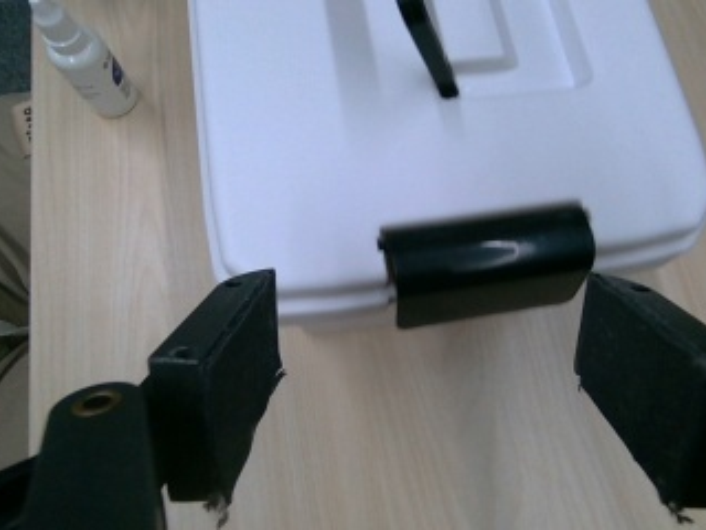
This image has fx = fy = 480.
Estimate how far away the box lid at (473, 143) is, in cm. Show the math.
Actual size ≈ 17.8 cm
Edge pixels: (202, 161), (695, 130)
Size in pixels = √((695 − 202)² + (161 − 130)²) = 494 px
Distance from the camera = focal length × actual size / size in pixels = 480 × 17.8 / 494 = 17.3 cm
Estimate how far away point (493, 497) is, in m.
0.271
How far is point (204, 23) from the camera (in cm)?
18.0
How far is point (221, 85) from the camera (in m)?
0.171
